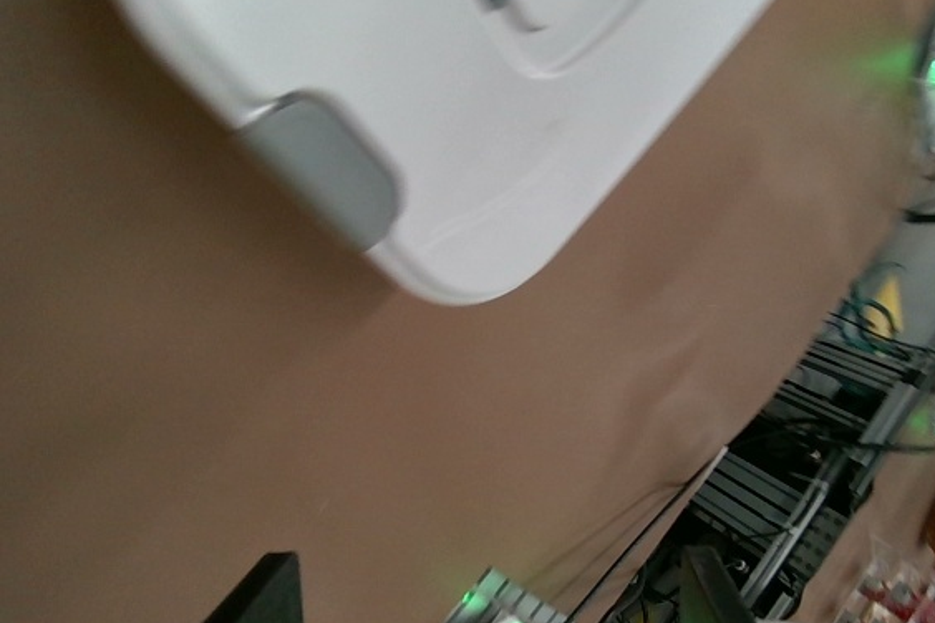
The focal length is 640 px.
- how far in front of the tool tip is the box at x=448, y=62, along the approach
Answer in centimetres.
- 11.2 centimetres
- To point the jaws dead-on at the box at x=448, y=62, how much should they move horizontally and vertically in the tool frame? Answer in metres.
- 0.026 metres to the left and 0.158 metres up
